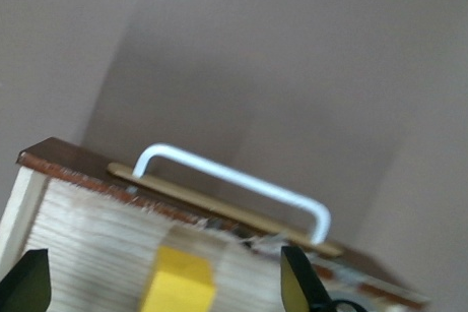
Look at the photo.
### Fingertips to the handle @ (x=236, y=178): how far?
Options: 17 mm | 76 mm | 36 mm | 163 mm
163 mm

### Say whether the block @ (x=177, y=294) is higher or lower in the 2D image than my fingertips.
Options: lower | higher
lower

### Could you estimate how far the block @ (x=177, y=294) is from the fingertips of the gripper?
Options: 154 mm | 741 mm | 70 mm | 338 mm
154 mm

